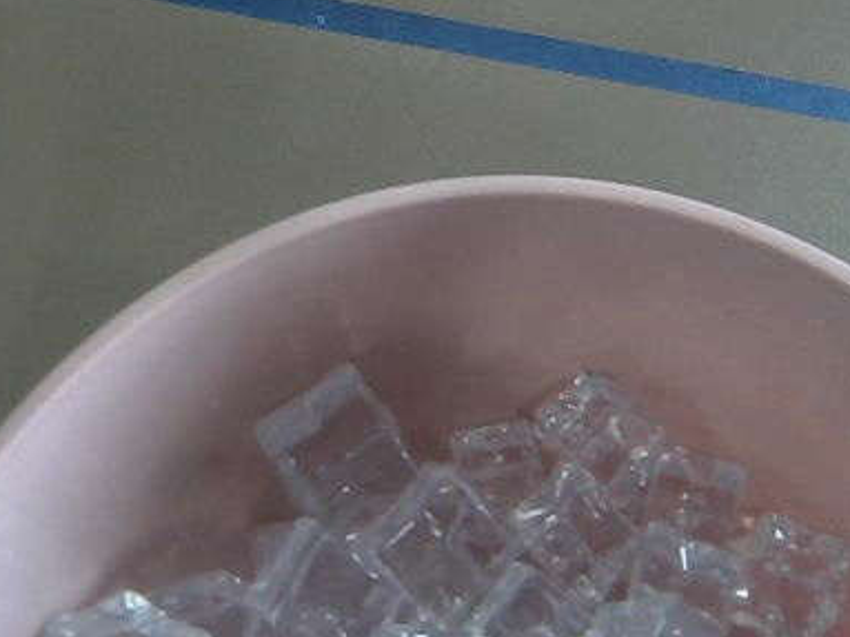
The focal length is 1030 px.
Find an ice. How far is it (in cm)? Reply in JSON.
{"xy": [336, 449], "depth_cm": 20.7}
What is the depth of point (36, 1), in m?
0.28
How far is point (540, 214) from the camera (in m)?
0.17
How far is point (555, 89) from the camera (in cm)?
28.7
